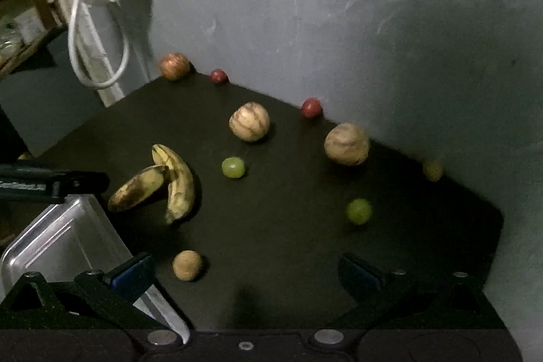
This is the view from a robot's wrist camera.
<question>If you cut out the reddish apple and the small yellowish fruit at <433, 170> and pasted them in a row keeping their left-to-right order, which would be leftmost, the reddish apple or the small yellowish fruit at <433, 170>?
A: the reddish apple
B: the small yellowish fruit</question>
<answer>A: the reddish apple</answer>
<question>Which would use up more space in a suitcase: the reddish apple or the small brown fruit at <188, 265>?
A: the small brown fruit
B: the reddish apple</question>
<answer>B: the reddish apple</answer>
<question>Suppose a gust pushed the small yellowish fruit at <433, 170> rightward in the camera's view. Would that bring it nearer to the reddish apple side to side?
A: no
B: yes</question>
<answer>A: no</answer>
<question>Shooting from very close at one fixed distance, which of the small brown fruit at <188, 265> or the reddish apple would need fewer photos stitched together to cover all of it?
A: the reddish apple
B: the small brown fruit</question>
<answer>B: the small brown fruit</answer>
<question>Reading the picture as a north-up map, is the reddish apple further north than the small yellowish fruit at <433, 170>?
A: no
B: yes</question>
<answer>B: yes</answer>
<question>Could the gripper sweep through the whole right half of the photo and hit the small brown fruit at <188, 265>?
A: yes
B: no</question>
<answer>B: no</answer>
